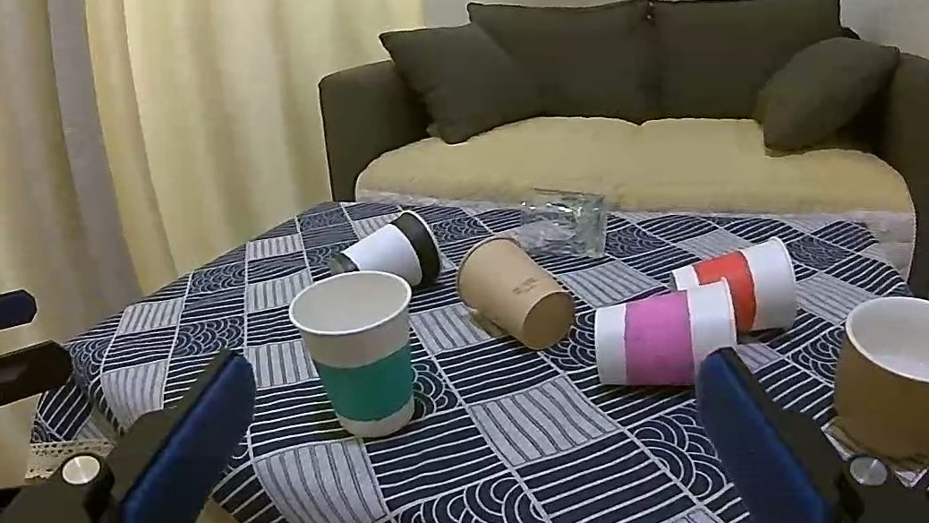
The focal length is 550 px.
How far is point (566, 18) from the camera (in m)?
1.474
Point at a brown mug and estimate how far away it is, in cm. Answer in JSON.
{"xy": [913, 360], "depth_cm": 23.7}
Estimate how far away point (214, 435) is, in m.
0.093
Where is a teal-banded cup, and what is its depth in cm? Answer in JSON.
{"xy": [366, 384], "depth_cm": 31.2}
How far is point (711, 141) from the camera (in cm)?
108.1
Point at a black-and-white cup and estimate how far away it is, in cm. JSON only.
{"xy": [405, 251], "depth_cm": 51.1}
